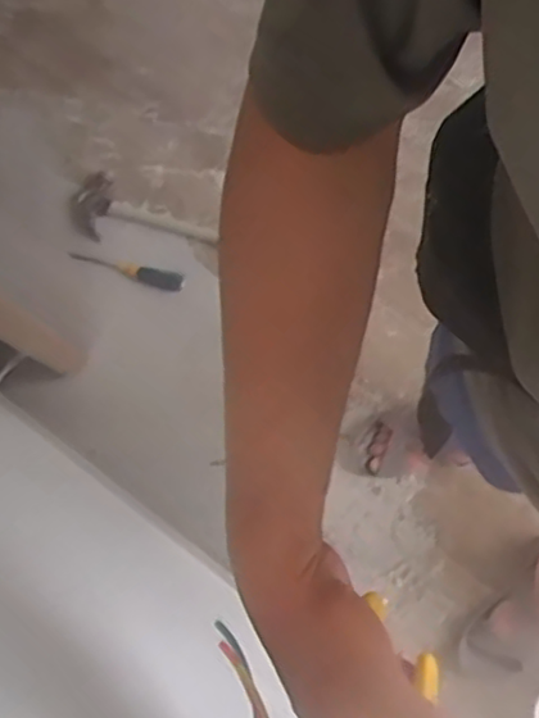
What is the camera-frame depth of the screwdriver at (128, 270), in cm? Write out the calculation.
Edges: (70, 257), (184, 278)
Physical span across the view ≈ 20.7 cm
Span in the image = √((184 - 70)² + (278 - 257)²) = 116 px
Focal length ≈ 770 px
Distance = focal length × physical span / span in the image = 770 × 20.7 / 116 = 137.4 cm
